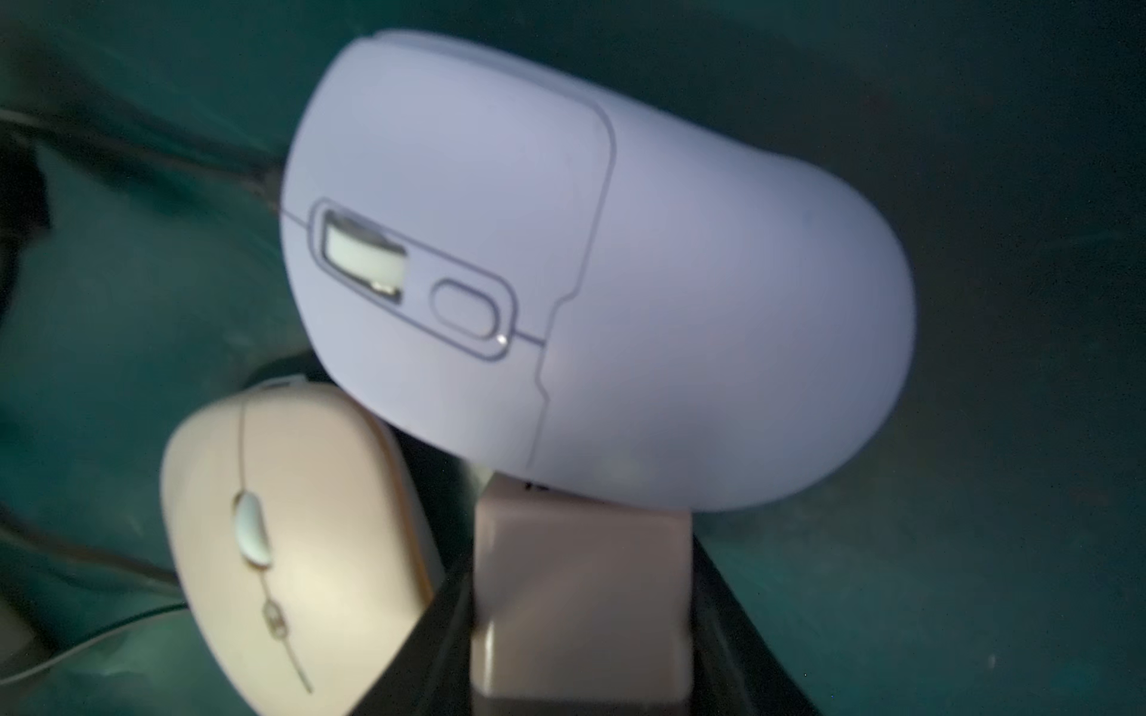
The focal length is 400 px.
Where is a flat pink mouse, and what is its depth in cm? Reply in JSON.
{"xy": [290, 527], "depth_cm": 8.0}
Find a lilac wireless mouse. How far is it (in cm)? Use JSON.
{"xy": [590, 278], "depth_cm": 5.6}
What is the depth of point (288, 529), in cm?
8.0
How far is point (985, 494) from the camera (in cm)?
9.1
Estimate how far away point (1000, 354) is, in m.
0.081
